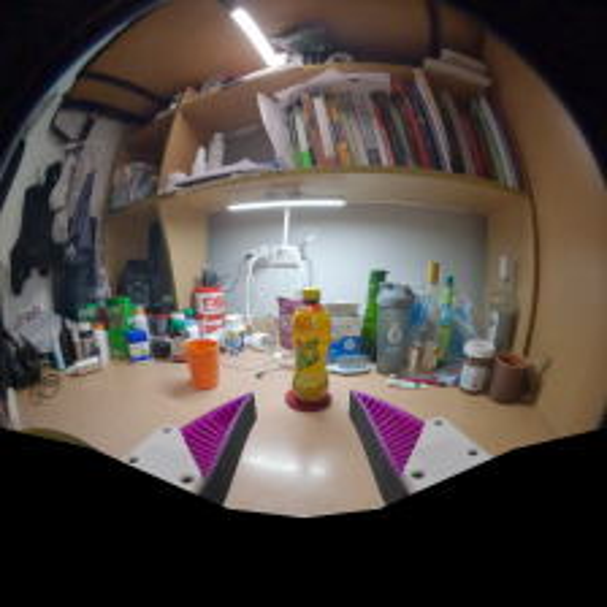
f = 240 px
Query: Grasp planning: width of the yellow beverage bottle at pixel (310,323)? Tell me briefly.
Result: 0.059 m, roughly.
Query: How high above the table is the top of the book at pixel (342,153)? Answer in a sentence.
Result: Its top is 0.670 m up.
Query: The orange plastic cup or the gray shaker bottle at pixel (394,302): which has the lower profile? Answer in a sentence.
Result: The orange plastic cup is less tall.
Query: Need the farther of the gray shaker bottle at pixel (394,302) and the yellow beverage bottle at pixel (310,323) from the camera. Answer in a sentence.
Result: The gray shaker bottle is farther.
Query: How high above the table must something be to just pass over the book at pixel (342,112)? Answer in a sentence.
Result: It reaches 0.688 m.
